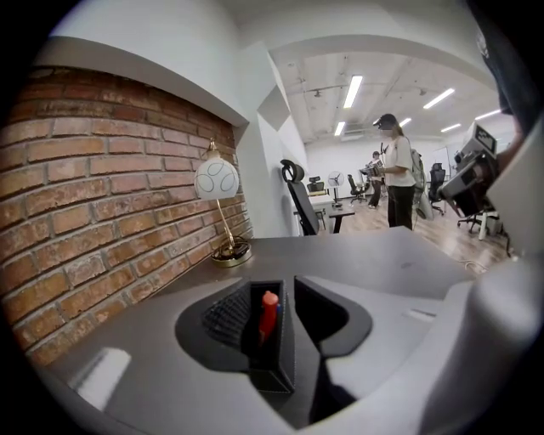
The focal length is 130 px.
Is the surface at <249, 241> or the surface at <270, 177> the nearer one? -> the surface at <249, 241>
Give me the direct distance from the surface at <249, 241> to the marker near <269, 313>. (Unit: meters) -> approximately 0.516 m
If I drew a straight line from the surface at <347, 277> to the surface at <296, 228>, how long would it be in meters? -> approximately 0.956 m
